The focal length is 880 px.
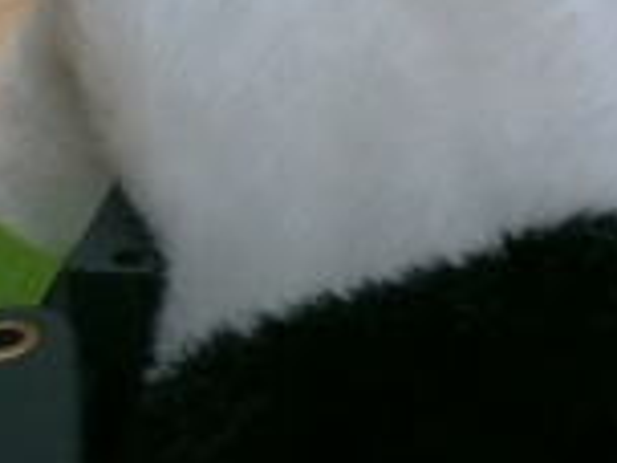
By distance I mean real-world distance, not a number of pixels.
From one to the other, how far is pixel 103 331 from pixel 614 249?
0.05m

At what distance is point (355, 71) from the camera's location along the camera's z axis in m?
0.09

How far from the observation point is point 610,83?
0.08 meters

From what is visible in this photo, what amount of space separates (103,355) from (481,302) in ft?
0.12

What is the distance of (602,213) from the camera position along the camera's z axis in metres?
0.08

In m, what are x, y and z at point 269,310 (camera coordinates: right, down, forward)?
(-0.004, 0.008, 0.089)

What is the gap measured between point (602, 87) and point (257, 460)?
0.05 meters

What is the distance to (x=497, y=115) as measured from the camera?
0.275 ft

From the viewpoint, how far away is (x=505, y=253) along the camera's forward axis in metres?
0.08

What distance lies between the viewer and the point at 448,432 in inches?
2.83

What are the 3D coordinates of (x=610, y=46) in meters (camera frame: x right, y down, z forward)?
(0.028, -0.017, 0.080)

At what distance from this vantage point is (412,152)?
0.09 m

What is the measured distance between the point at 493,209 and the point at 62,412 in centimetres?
4.3

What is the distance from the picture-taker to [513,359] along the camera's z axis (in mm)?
78

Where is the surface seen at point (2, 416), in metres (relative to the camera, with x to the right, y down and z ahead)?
(-0.022, 0.013, 0.064)

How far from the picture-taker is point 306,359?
0.269ft

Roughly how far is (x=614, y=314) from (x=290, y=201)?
0.110ft

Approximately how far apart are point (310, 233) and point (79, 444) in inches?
1.41

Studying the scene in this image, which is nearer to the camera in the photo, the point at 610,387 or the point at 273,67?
the point at 610,387
